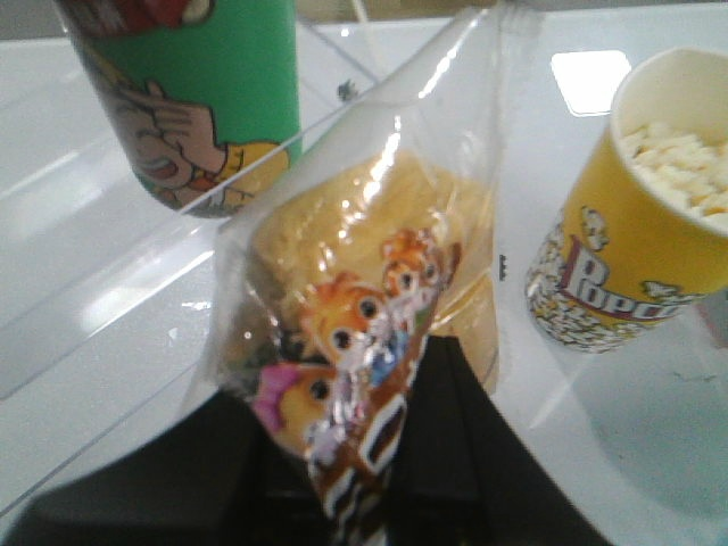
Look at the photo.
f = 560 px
- greater camera distance (the spot at pixel x=10, y=253, the spot at pixel x=456, y=460): spot at pixel x=10, y=253
- more remote of the spot at pixel x=635, y=478 and the spot at pixel x=270, y=315: spot at pixel x=635, y=478
- nearest pick (the spot at pixel x=218, y=433, the spot at pixel x=113, y=404): spot at pixel x=218, y=433
- Distance (the spot at pixel x=10, y=253, the spot at pixel x=113, y=404) (millimetres): 150
- Euclidean the spot at pixel x=635, y=478–the spot at pixel x=218, y=433 (millimetres): 358
- depth of the spot at pixel x=81, y=362 (millimetres): 375
